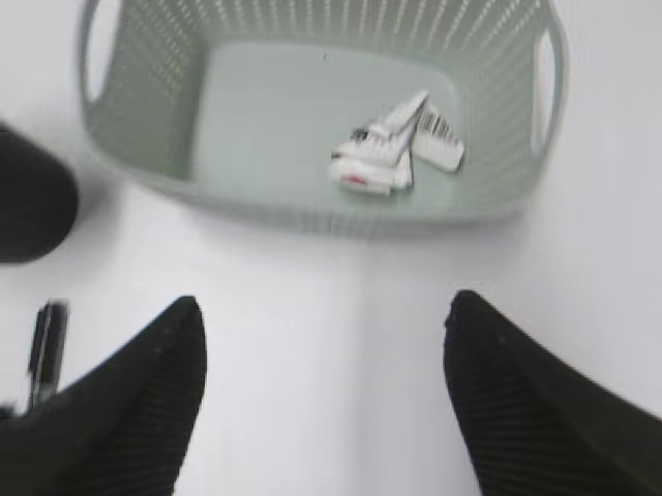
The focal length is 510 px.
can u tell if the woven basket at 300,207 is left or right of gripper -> left
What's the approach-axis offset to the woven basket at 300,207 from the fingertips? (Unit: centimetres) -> 10.3
